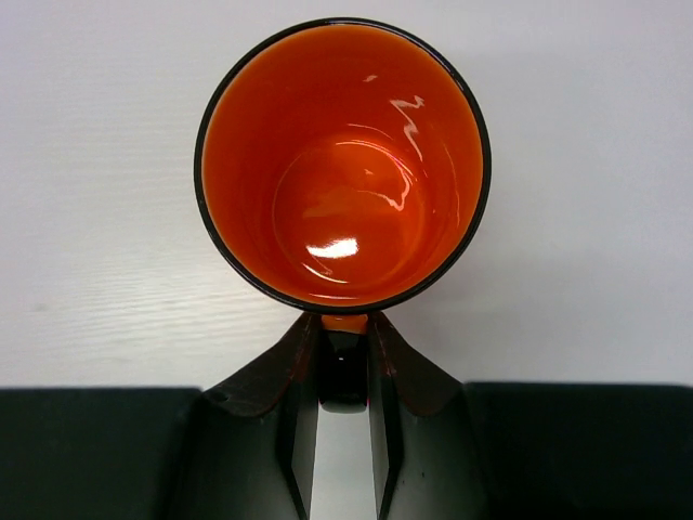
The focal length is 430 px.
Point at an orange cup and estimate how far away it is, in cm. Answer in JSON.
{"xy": [342, 152], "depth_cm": 16.7}
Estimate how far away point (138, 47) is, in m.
0.24
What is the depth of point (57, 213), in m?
0.23
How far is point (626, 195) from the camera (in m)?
0.24
